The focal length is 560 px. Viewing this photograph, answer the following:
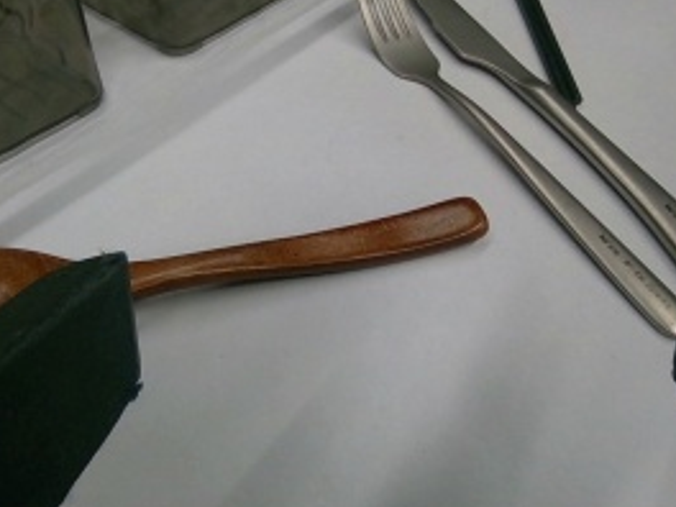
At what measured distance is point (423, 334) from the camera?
15.8 cm

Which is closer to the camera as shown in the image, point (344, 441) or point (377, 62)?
point (344, 441)

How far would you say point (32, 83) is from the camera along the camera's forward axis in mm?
176

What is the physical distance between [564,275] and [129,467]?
0.134 meters

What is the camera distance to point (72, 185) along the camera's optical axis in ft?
0.589

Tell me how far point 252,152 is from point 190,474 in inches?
4.21

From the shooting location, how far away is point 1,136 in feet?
0.583

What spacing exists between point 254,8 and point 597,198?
6.37 inches

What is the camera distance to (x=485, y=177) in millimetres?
195

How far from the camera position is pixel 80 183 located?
0.180m

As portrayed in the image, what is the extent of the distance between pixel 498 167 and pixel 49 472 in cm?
17.1

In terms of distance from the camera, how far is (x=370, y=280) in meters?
0.167

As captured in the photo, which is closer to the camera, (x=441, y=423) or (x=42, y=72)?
(x=441, y=423)

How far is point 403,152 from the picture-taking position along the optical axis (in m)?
0.200

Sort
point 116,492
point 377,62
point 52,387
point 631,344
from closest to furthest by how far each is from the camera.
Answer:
point 52,387, point 116,492, point 631,344, point 377,62

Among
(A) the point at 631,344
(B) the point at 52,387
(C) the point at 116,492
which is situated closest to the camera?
(B) the point at 52,387

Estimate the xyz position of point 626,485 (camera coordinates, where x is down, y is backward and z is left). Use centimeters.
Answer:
(5.8, -13.7, -7.2)

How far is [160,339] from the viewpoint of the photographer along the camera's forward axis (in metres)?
0.151

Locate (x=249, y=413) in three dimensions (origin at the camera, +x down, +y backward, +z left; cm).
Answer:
(4.0, -14.1, 2.2)

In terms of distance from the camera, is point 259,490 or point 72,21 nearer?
point 259,490

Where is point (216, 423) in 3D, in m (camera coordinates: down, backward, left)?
(0.042, -0.139, 0.030)

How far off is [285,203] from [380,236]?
35 mm

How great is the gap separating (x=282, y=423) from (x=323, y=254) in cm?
4.9
